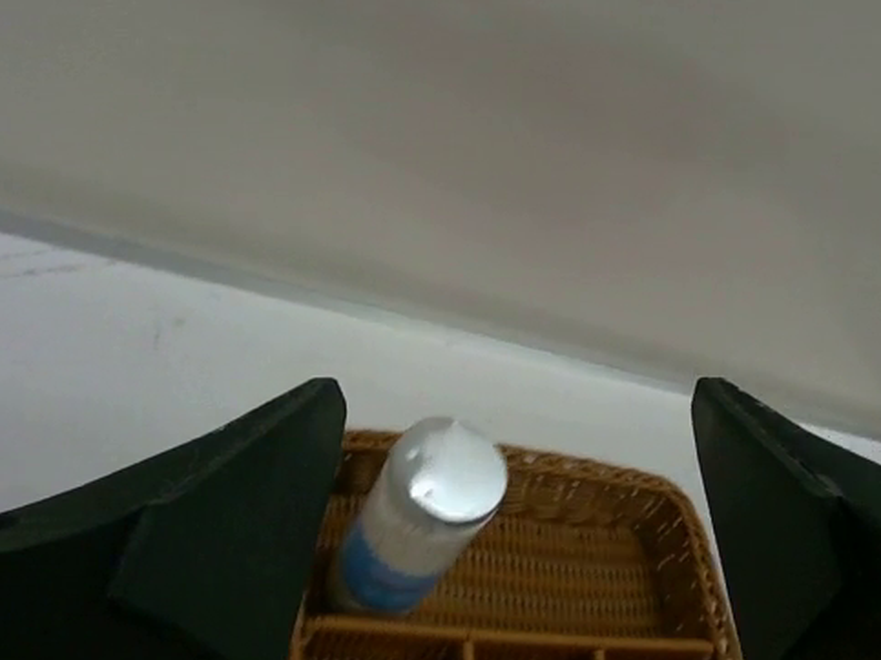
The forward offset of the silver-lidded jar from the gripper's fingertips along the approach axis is 68 mm.
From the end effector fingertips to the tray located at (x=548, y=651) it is 325 mm.
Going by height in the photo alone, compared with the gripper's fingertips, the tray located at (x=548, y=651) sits lower.
